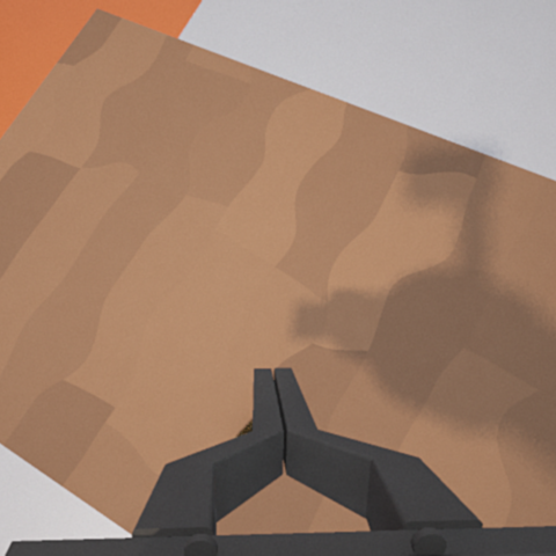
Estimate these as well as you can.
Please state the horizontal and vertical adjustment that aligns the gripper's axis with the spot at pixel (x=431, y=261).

9.2 cm right, then 0.6 cm up.

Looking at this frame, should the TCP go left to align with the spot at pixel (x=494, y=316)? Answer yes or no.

No.

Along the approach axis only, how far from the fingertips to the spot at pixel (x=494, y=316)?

9.1 cm.

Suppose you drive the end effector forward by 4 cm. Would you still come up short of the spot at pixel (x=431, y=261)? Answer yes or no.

Yes.

